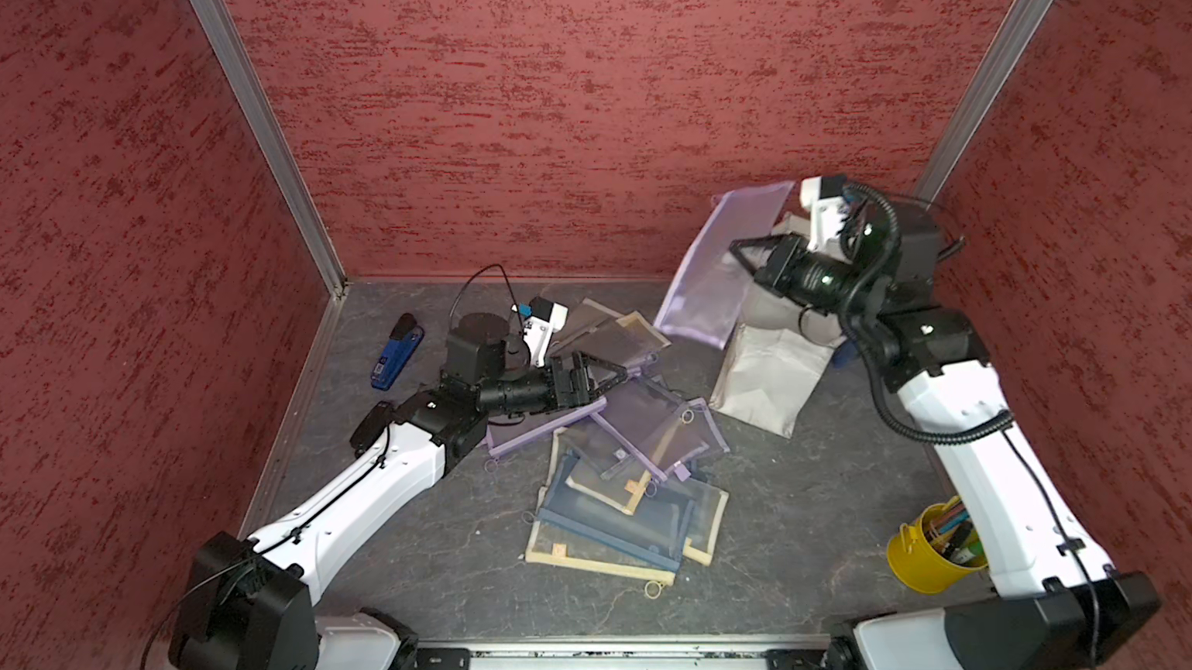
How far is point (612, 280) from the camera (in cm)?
128.4
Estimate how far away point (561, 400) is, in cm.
66.9
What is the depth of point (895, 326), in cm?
50.0
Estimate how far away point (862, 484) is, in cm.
94.5
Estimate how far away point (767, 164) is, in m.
1.037
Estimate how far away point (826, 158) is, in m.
1.026
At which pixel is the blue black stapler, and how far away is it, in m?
(406, 332), 1.081 m
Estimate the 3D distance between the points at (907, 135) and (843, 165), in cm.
11.1
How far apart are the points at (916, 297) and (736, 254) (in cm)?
21.2
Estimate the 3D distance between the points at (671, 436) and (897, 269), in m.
0.524
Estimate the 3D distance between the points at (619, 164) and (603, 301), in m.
0.293
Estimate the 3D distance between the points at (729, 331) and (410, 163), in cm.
69.2
